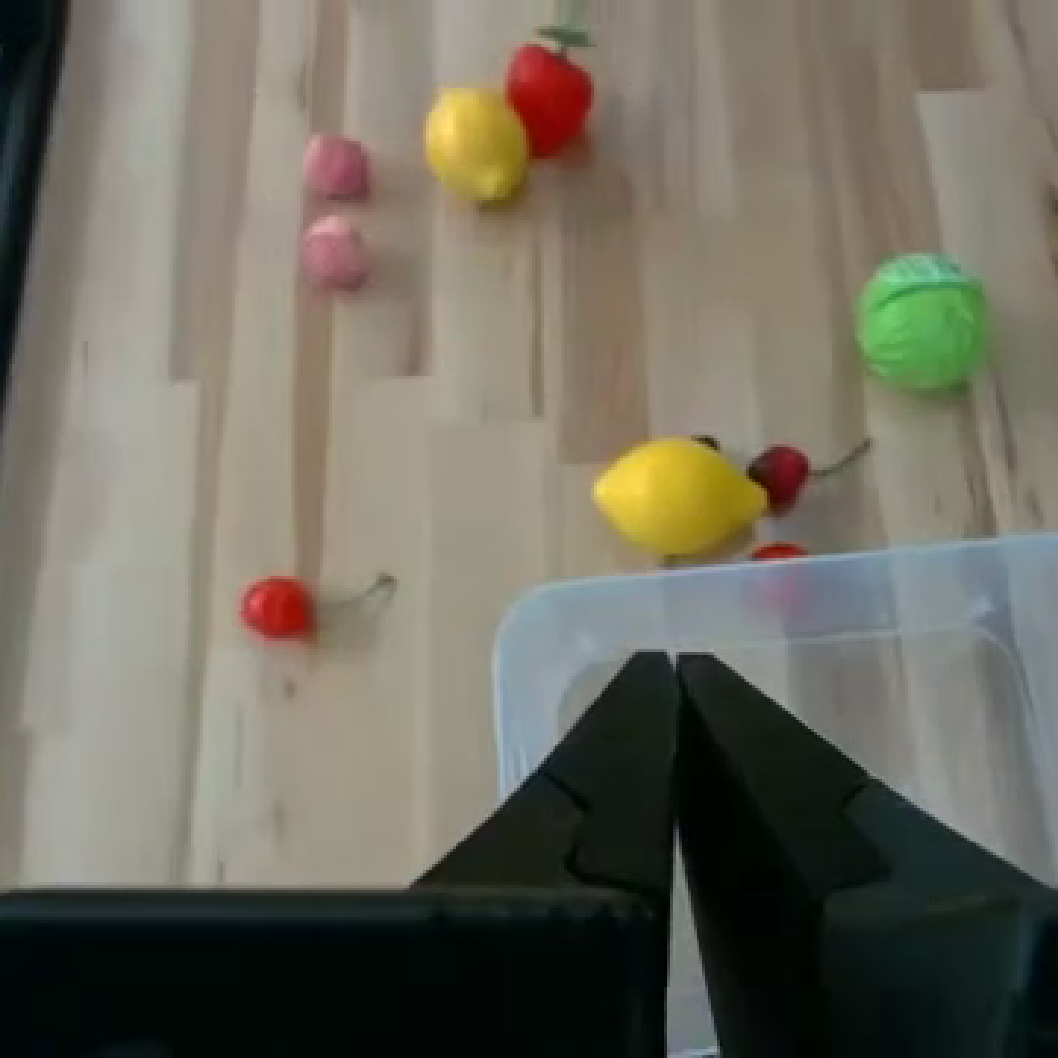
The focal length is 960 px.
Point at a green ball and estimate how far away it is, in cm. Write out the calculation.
Position in the image: (921, 318)
Edges: (921, 254), (921, 392)
Apparent size = 392 - 254 = 138 px
True size ≈ 5.2 cm
Depth = focal length × true size / apparent size = 960 × 5.2 / 138 = 36.2 cm
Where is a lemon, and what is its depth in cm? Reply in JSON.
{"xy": [677, 498], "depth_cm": 33.7}
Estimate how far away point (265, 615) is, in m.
0.35
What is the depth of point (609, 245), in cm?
41.1
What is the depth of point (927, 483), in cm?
37.4
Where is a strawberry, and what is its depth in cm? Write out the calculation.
Position in the image: (545, 92)
Edges: (510, 96), (589, 88)
Apparent size = √((589 - 510)² + (96 - 88)²) = 79 px
True size ≈ 3.4 cm
Depth = focal length × true size / apparent size = 960 × 3.4 / 79 = 41.3 cm
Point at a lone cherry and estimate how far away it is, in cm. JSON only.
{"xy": [277, 606], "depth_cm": 34.9}
